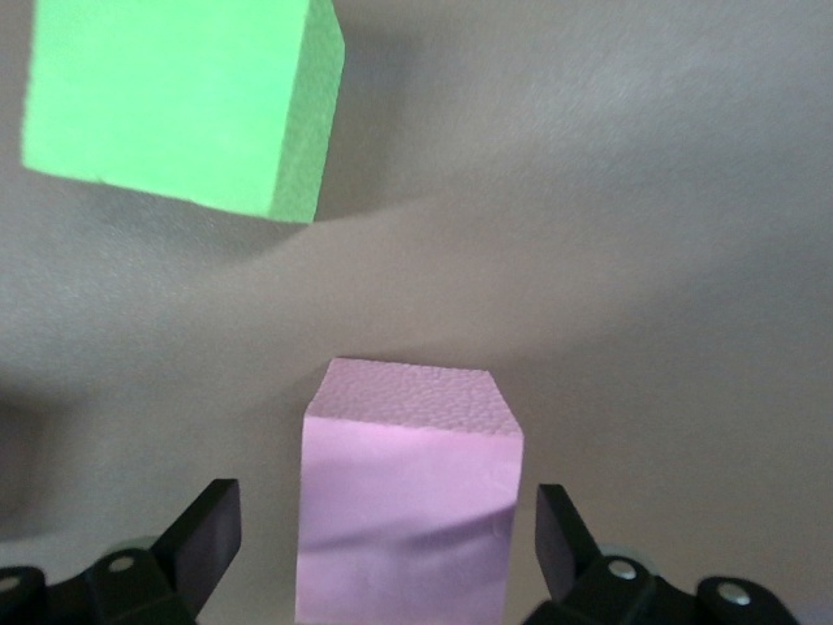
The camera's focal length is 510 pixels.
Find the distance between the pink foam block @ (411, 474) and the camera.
roughly 13.3 centimetres
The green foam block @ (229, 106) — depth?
roughly 11.6 centimetres
